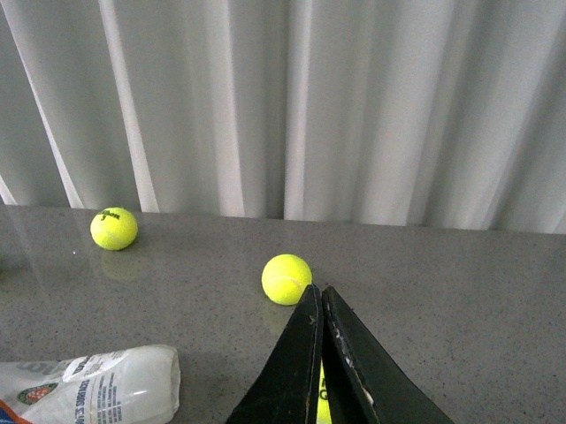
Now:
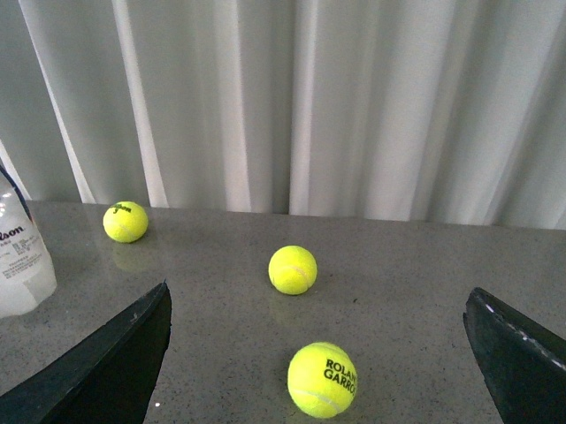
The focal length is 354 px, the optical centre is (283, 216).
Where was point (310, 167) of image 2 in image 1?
[305, 171]
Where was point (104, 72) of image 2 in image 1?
[91, 73]
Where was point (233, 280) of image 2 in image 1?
[226, 289]
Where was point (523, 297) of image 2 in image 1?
[523, 305]
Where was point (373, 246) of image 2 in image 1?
[370, 252]
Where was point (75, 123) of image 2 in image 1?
[61, 125]
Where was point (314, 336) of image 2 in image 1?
hidden
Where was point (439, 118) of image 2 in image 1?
[437, 121]
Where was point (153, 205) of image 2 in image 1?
[144, 209]
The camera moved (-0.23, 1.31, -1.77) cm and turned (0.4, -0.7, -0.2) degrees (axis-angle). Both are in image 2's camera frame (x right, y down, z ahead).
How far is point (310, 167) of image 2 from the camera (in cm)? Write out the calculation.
In image 1: (305, 171)
Lens distortion: small
Corrected for the turn = (305, 171) rotated by (-0.4, 0.7, 0.2) degrees = (309, 174)
Disparity in y = 174 - 167 = 7 px, too small to triangulate
Depth by eye ~ 64.0 cm
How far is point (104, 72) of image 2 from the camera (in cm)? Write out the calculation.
In image 1: (91, 73)
Lens distortion: small
Corrected for the turn = (91, 73) rotated by (-0.4, 0.7, 0.2) degrees = (98, 76)
Disparity in x = 98 - 104 = -6 px, too small to triangulate
Depth by eye ~ 60.7 cm
